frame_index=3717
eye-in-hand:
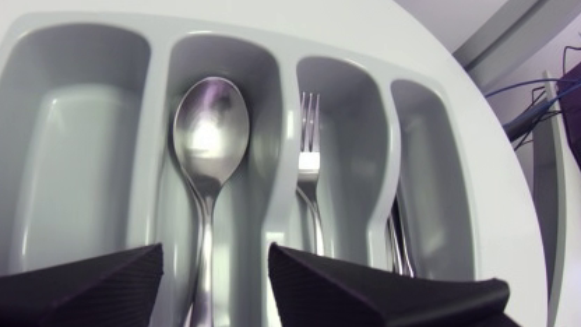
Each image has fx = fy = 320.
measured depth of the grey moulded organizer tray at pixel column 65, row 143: 15 centimeters
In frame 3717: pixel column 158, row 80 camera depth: 13 centimeters
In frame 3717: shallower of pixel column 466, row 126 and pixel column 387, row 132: pixel column 387, row 132
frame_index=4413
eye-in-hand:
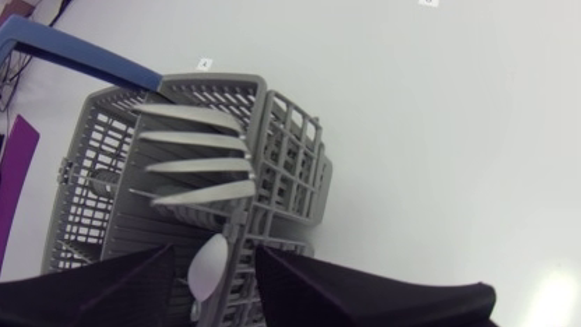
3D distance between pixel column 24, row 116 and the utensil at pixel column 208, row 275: 75 centimeters
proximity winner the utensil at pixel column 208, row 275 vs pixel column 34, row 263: the utensil at pixel column 208, row 275
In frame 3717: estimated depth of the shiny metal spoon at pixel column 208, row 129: 17 centimeters
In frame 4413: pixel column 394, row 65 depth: 23 centimeters
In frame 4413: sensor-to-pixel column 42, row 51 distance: 10 centimeters
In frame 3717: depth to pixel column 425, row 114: 22 centimeters
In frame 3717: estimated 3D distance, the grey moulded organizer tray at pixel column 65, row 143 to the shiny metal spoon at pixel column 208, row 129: 9 centimeters
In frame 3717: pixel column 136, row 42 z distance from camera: 14 centimeters
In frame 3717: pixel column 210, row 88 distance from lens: 17 centimeters
